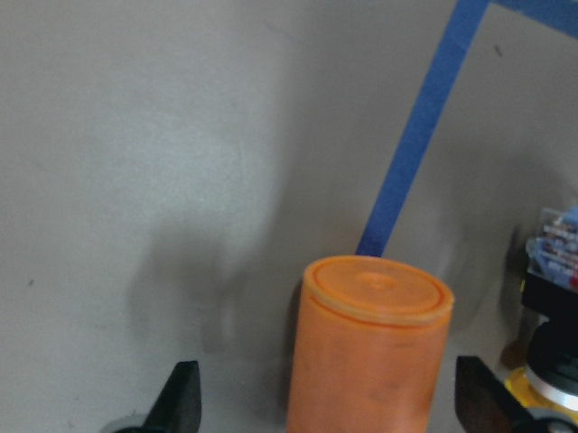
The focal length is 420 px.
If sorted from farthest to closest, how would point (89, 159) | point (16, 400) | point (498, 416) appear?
point (16, 400), point (89, 159), point (498, 416)

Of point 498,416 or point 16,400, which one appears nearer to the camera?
point 498,416

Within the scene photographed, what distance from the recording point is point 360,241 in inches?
5.97

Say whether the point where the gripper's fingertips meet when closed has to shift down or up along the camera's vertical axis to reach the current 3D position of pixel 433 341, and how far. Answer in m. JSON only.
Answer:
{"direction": "up", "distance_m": 0.021}

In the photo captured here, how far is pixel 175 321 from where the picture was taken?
153mm

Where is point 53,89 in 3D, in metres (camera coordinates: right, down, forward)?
(-0.074, -0.039, 0.128)

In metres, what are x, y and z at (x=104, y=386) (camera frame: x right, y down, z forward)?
(-0.071, 0.065, 0.157)

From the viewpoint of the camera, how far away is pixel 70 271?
14.4 centimetres

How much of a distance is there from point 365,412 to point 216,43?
120 mm

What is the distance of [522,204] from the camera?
15.4cm

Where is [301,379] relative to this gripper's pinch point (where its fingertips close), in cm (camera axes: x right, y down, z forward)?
(-0.9, -0.6, -2.6)

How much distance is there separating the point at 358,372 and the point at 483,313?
0.236 ft

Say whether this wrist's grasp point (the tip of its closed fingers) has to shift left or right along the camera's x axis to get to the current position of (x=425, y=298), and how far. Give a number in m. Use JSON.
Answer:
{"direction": "right", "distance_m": 0.030}

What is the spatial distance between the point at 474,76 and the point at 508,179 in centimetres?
3.9

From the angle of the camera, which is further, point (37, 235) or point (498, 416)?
point (37, 235)

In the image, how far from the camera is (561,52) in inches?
5.54

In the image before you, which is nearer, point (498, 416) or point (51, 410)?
point (498, 416)

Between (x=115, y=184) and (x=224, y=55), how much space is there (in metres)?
0.055

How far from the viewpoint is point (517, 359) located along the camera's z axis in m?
0.172

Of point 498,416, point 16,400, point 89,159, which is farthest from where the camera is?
point 16,400

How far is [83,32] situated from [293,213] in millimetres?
86

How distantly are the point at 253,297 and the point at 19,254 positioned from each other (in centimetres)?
8.1

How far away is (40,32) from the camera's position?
0.407 ft

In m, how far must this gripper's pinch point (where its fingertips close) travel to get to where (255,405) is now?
0.032

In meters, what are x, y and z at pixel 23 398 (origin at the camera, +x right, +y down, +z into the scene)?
(-0.101, 0.069, 0.156)

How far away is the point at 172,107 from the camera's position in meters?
0.133

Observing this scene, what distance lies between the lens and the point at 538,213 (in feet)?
0.510
